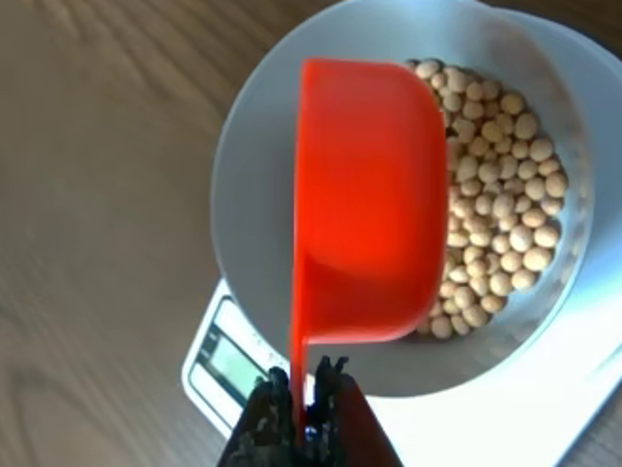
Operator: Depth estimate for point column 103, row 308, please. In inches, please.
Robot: That's 14.2in.
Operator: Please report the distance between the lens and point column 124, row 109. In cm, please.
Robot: It's roughly 35.7cm from the lens.
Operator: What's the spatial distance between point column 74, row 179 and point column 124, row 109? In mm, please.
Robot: Roughly 58mm in a straight line.
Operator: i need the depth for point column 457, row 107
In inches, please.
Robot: It's 7.9in away.
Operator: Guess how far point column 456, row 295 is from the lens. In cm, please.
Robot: 20.2cm, roughly.
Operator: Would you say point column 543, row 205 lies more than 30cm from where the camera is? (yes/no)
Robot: No.
